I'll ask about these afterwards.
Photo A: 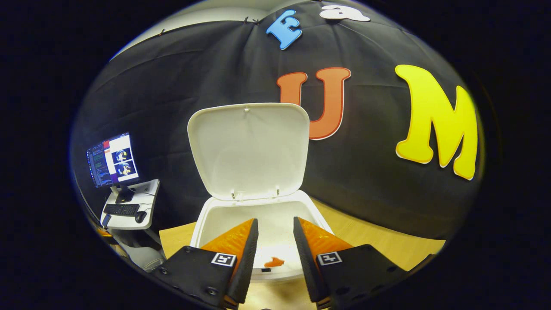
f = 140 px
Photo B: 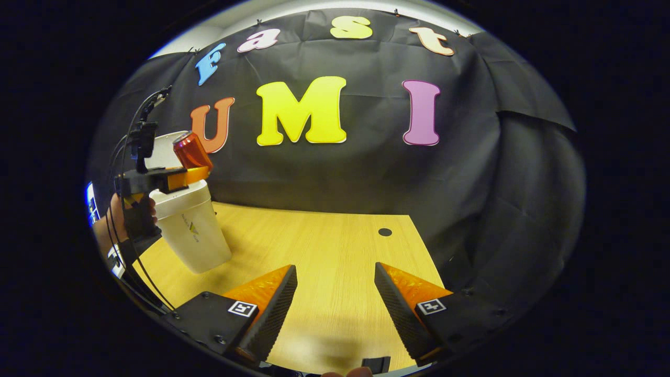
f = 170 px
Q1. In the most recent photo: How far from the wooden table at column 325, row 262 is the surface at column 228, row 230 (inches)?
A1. 17.2

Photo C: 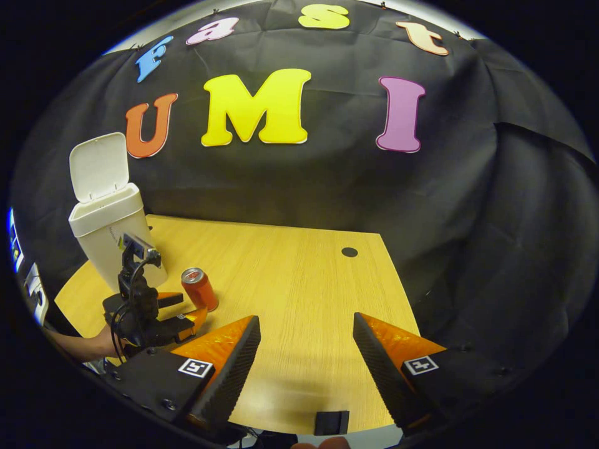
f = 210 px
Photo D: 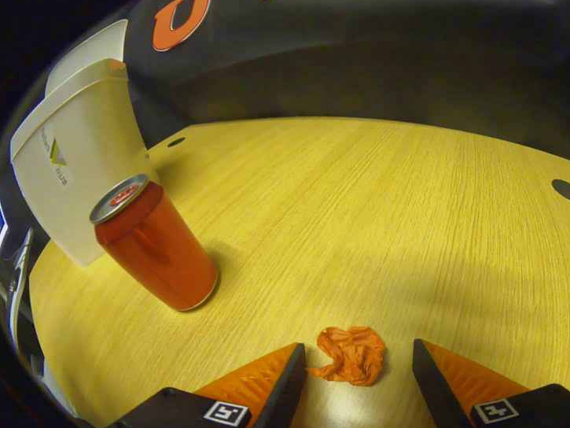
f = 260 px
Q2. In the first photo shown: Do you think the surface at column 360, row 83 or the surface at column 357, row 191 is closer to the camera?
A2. surface at column 360, row 83

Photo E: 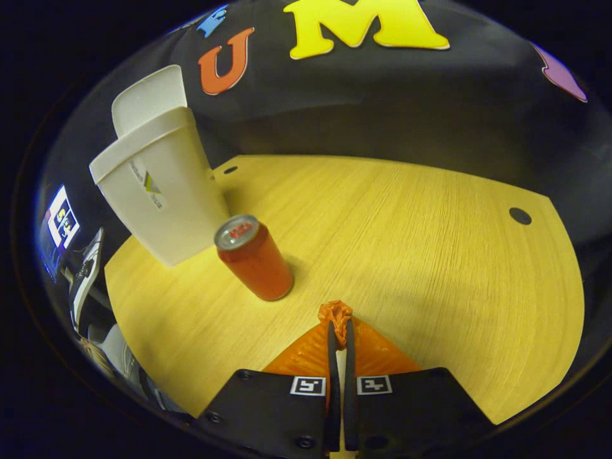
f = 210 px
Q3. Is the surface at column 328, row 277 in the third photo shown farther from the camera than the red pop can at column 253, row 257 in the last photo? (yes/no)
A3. Yes

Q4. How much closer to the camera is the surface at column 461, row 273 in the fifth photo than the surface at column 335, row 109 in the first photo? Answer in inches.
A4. 6.4

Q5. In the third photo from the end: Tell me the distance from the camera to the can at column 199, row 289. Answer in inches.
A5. 13.3

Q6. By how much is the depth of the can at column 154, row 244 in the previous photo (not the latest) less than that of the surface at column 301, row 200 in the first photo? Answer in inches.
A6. 5.0

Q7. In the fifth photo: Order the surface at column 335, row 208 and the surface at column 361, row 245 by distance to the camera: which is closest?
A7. surface at column 361, row 245

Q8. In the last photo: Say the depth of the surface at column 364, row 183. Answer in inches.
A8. 15.7

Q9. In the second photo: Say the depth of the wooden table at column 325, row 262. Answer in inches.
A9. 18.3

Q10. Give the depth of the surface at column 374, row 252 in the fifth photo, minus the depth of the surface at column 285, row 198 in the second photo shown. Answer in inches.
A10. -17.2

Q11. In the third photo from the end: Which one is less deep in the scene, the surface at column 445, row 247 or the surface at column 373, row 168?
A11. surface at column 373, row 168

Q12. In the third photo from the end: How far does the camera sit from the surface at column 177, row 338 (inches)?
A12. 8.2

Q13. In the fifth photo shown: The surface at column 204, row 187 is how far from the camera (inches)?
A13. 12.2

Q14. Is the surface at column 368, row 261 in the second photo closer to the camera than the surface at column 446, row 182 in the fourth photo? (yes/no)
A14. No

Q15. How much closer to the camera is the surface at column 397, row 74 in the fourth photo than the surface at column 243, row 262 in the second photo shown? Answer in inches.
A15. 4.6

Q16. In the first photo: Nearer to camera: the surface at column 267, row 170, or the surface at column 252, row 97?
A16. surface at column 267, row 170

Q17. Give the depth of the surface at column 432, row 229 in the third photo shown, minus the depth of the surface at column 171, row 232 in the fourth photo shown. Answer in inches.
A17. 18.6

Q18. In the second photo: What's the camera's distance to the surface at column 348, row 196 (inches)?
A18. 26.6

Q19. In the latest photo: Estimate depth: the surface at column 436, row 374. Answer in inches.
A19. 2.0

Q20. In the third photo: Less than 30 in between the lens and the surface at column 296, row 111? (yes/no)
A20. Yes

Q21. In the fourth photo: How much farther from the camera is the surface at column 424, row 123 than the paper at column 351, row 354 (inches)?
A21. 9.8

